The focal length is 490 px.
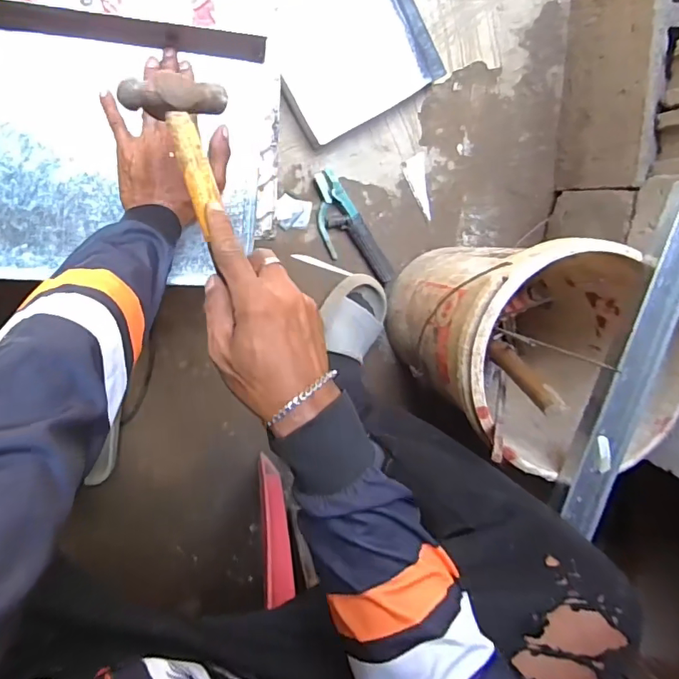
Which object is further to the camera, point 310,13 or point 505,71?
point 505,71

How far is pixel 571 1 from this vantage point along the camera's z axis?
89.1cm

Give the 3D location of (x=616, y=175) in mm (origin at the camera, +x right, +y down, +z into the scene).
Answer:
(442, -275, 837)

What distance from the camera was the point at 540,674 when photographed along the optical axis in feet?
1.504

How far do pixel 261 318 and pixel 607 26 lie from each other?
0.870 m

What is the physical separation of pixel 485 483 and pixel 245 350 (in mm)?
371

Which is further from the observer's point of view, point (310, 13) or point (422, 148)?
point (422, 148)

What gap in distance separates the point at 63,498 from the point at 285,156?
70.5 cm

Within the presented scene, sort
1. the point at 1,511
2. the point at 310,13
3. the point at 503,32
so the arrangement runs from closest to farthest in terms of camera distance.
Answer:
the point at 1,511
the point at 310,13
the point at 503,32

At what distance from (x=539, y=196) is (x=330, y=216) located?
404 millimetres

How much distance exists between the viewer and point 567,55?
2.984 feet

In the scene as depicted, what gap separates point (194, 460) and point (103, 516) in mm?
183

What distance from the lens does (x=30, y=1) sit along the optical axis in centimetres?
41.6

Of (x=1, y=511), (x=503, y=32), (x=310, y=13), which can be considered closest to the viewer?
(x=1, y=511)

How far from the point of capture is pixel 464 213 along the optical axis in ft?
3.091

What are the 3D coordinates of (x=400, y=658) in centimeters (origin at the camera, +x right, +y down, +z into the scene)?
(3.4, 19.6, 35.6)

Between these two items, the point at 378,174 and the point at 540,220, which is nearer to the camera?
the point at 378,174

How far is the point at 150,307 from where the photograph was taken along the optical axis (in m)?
0.393

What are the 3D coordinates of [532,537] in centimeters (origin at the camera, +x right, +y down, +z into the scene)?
(16.9, 17.3, 51.4)

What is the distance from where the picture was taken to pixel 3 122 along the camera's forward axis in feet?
1.439

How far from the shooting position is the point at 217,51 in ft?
1.531

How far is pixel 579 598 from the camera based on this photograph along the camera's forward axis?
18.49 inches
